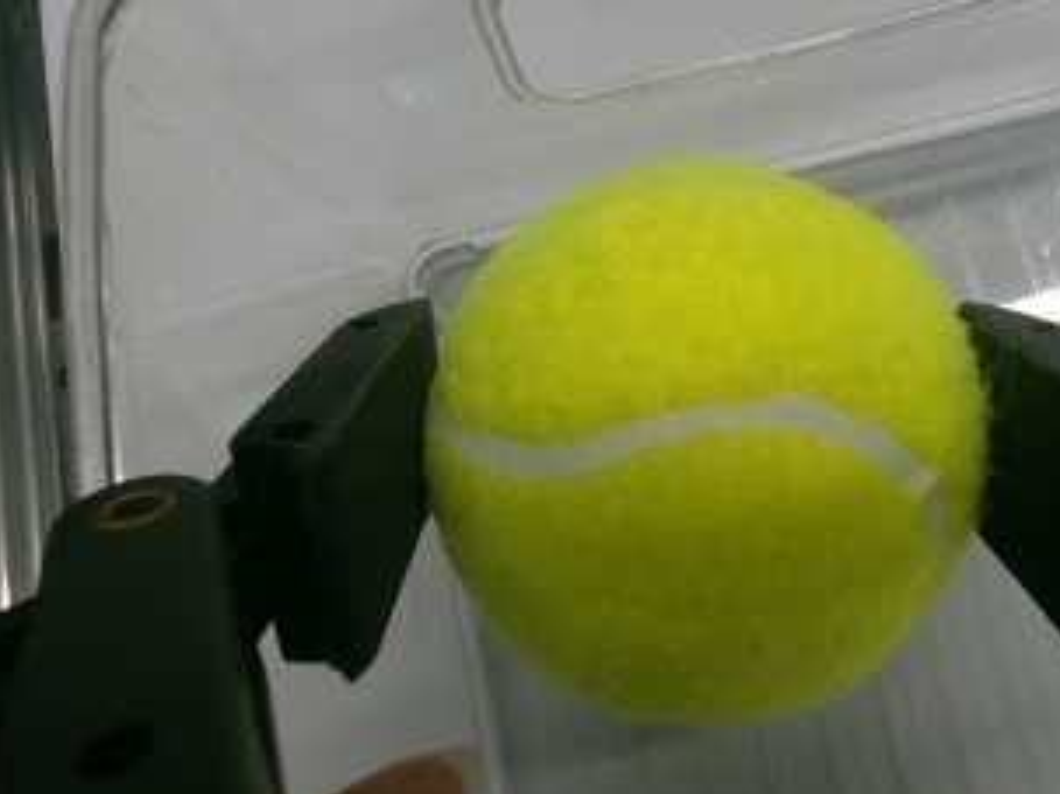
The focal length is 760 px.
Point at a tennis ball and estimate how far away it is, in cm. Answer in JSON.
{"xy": [708, 410], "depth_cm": 7.7}
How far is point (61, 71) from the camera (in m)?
0.162
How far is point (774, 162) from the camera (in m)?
0.135
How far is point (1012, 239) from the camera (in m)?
0.129
